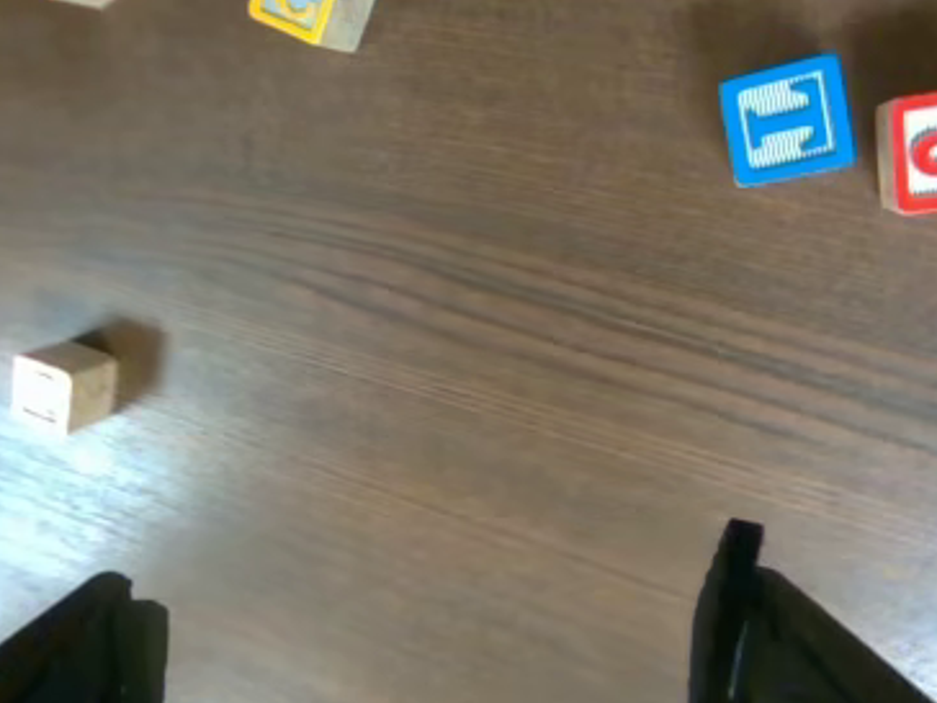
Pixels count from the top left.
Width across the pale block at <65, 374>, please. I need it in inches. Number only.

1.7

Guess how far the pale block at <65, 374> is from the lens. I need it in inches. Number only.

13.9

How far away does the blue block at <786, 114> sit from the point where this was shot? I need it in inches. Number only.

8.9

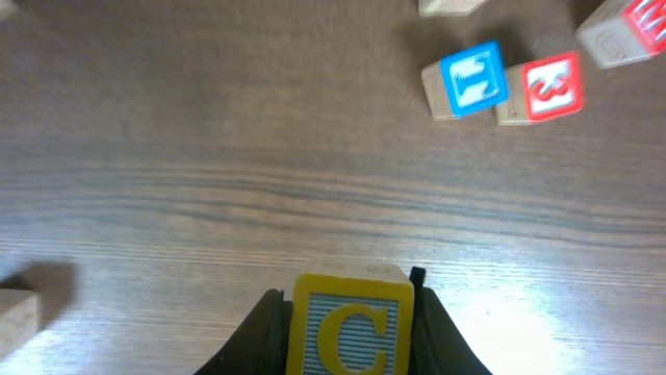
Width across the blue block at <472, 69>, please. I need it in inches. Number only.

1.2

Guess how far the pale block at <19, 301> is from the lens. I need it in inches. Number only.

7.8

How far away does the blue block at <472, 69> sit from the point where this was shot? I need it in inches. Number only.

6.6

